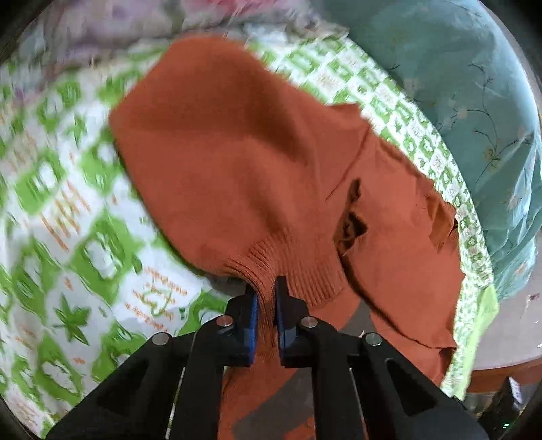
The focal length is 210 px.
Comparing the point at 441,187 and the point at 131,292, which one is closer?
the point at 131,292

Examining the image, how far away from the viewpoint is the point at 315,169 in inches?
5.94

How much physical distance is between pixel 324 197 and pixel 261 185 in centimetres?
5.3

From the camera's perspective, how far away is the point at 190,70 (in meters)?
0.097

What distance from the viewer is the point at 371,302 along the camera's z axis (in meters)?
0.174

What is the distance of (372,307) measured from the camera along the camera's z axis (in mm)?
176

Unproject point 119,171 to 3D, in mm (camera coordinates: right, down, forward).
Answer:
(-97, -37, 109)

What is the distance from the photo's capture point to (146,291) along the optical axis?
107 millimetres

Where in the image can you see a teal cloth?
(474, 101)

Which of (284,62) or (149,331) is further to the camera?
(284,62)

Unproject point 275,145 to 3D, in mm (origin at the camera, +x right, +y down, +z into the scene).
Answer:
(6, -57, 138)

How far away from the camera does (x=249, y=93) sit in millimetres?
113

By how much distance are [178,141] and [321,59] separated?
23.9 cm

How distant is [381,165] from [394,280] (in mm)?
137

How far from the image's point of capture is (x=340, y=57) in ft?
0.728

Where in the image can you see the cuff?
(288, 270)

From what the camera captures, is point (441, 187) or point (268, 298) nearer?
point (268, 298)

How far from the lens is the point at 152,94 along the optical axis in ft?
0.324

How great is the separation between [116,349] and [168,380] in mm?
72
